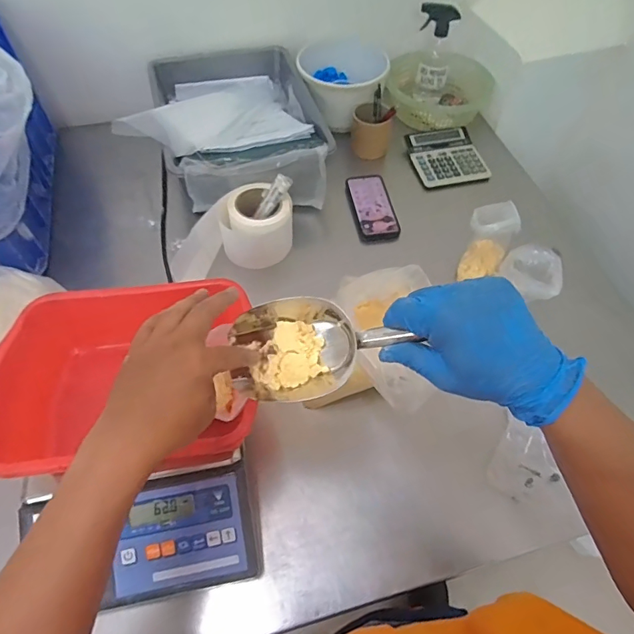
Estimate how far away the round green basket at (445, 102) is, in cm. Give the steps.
Opposite edges: (385, 87), (494, 87)
True size ≈ 25.2 cm
Size in the image = 494 - 385 = 109 px
Focal length ≈ 440 px
Depth = focal length * true size / size in the image = 440 * 25.2 / 109 = 101.7 cm
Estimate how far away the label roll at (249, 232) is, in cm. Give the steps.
Opposite edges: (256, 182), (256, 269)
True size ≈ 15.4 cm
Size in the image = 269 - 182 = 87 px
Depth = focal length * true size / size in the image = 440 * 15.4 / 87 = 77.9 cm
